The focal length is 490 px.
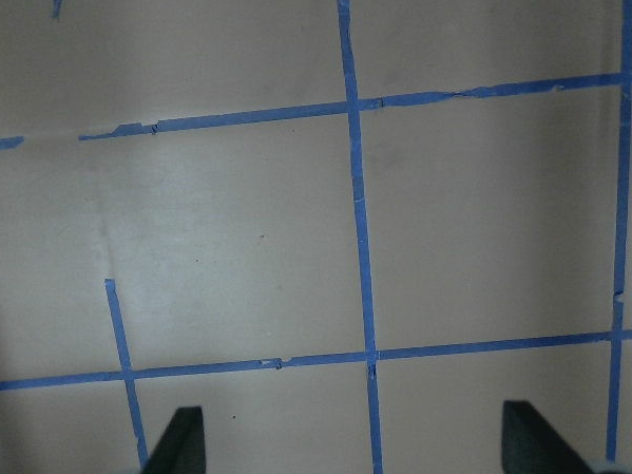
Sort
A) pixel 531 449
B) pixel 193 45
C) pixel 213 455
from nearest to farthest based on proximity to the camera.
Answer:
pixel 531 449
pixel 193 45
pixel 213 455

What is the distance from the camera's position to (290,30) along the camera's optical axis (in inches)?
16.57

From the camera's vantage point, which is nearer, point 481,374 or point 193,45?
point 193,45

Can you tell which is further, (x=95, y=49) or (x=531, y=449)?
(x=95, y=49)

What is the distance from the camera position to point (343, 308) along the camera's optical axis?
477 millimetres

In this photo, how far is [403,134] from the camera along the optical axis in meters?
0.44

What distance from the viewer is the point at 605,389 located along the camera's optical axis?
48.9cm

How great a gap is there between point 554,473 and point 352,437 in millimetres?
424

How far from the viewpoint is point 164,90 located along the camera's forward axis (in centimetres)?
43.4

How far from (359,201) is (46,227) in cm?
29.6

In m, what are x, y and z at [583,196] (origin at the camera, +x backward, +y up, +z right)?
(-0.447, 0.036, 0.244)

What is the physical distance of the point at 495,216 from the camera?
45.3 centimetres

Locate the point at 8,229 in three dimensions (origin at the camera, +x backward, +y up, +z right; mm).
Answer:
(-465, 7, -293)

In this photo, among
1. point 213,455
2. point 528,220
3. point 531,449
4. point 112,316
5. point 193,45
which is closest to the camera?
point 531,449

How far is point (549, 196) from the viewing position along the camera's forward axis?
44.8 cm

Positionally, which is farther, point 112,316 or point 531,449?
point 112,316

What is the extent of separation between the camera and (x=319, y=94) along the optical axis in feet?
1.42

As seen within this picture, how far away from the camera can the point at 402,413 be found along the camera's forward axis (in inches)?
19.72

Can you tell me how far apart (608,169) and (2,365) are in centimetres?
61.6

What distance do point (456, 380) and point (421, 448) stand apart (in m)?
0.08

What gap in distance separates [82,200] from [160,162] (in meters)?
0.08

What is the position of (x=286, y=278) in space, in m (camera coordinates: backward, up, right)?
(-0.471, -0.040, -0.028)

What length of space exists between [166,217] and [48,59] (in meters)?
0.17
